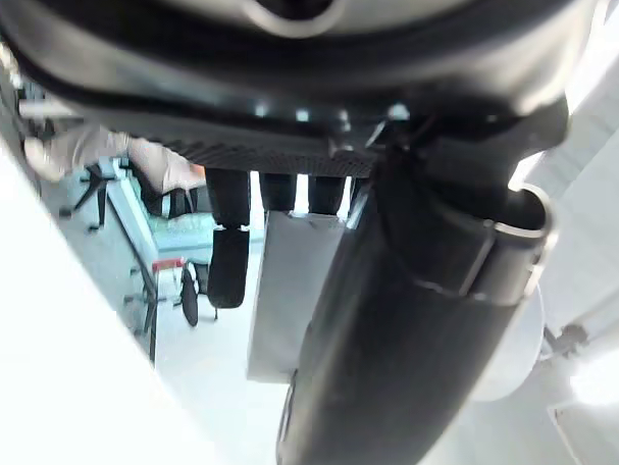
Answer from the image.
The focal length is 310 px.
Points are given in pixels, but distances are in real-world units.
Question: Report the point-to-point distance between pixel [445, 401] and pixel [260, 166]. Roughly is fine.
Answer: 75 millimeters

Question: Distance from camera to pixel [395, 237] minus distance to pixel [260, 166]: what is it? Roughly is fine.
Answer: -39 millimeters

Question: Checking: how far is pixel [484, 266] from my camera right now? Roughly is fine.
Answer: 50 millimeters

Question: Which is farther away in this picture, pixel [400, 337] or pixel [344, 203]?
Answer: pixel [344, 203]

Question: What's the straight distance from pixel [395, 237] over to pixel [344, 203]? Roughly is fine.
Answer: 89 millimeters

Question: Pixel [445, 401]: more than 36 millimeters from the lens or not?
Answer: yes

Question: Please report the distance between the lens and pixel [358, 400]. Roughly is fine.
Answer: 62 millimeters

